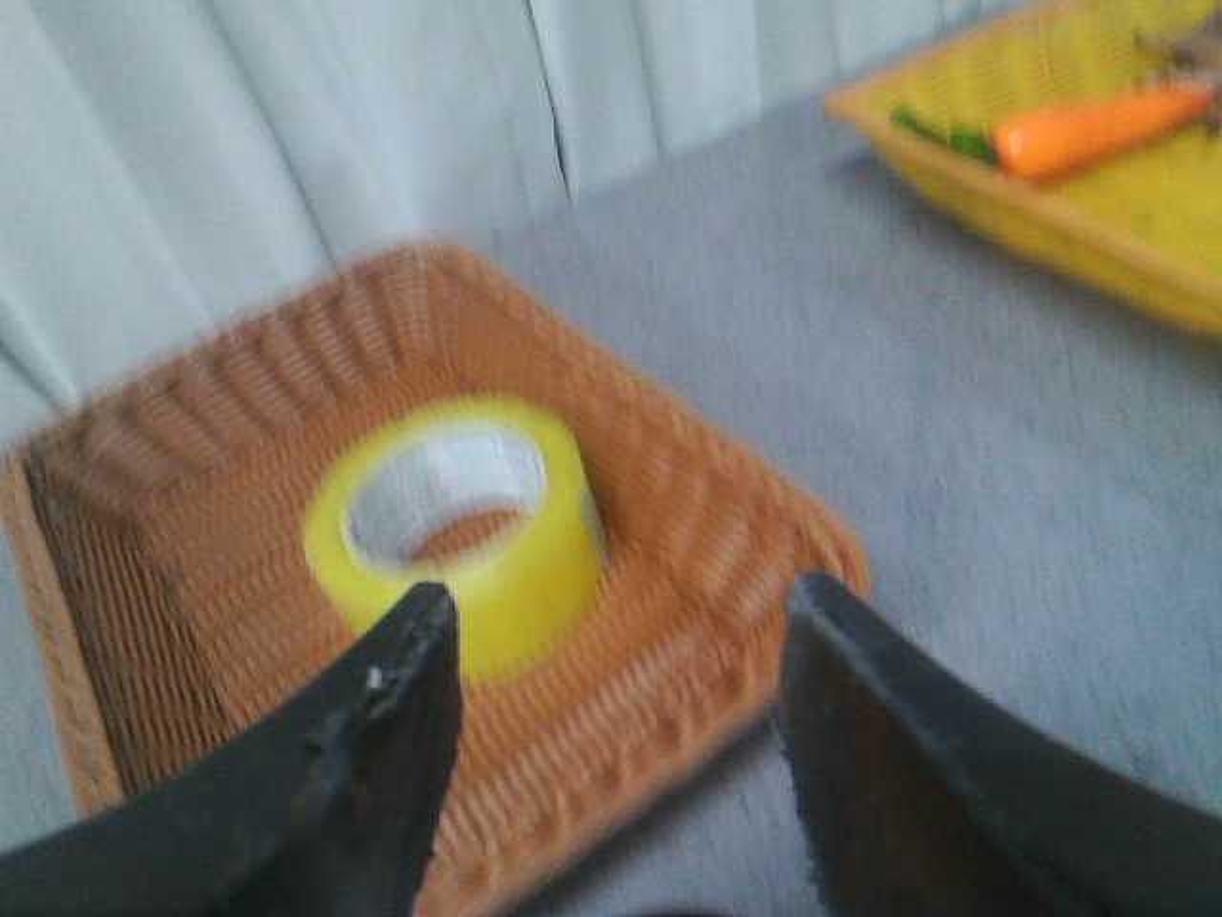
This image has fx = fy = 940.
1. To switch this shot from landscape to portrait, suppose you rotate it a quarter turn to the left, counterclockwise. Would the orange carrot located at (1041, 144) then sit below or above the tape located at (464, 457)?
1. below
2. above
2.
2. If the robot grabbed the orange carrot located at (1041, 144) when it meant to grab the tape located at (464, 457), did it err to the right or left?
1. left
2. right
2.
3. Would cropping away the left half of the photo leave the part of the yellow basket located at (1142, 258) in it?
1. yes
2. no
1.
